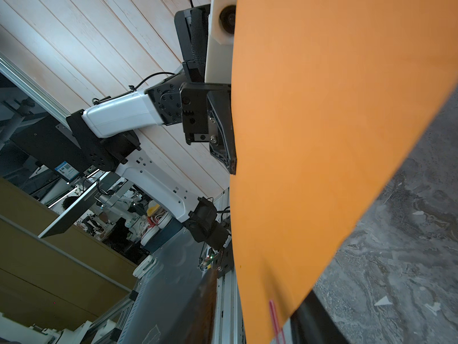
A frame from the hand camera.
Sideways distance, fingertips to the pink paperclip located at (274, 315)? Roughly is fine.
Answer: Right by 1 centimetre.
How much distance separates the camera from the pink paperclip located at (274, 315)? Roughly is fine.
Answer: Around 9 centimetres.
